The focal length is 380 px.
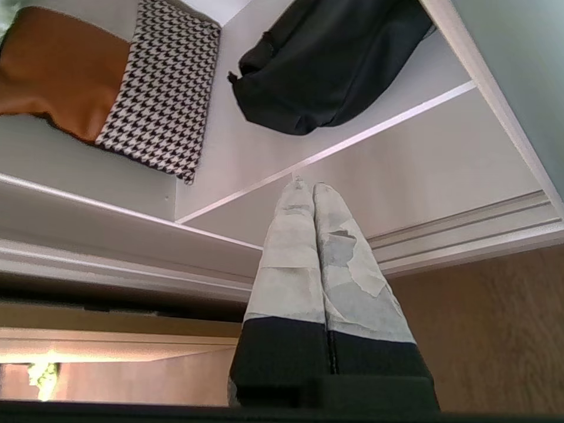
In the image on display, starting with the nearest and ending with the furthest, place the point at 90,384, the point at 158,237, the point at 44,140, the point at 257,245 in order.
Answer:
1. the point at 44,140
2. the point at 158,237
3. the point at 257,245
4. the point at 90,384

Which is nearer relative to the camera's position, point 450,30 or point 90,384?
point 450,30

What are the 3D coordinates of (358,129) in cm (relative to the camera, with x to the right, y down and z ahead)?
(11.3, -12.2, 57.0)

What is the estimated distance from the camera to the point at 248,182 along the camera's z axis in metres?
0.71

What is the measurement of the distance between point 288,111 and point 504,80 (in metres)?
0.28

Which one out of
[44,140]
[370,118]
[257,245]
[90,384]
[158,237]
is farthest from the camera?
[90,384]

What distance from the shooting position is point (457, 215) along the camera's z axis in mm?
905

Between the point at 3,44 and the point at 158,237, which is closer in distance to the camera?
the point at 3,44

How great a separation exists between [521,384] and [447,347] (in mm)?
160

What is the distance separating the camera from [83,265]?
0.74 metres

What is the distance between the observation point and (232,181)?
0.74 meters

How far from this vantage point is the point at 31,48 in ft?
2.07

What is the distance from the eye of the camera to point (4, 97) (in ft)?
1.97

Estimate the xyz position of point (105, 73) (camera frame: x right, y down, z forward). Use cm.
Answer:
(-32.3, -25.2, 68.2)

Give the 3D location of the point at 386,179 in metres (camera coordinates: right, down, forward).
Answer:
(0.288, -0.088, 1.050)

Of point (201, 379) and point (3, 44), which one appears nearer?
point (3, 44)

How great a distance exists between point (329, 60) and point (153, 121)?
1.378ft

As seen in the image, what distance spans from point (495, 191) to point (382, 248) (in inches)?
11.72

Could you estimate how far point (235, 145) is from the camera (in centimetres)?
76.4

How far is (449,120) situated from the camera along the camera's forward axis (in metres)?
0.98

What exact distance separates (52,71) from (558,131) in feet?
2.45

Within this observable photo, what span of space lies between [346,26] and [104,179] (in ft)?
1.80

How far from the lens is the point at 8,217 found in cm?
62.9
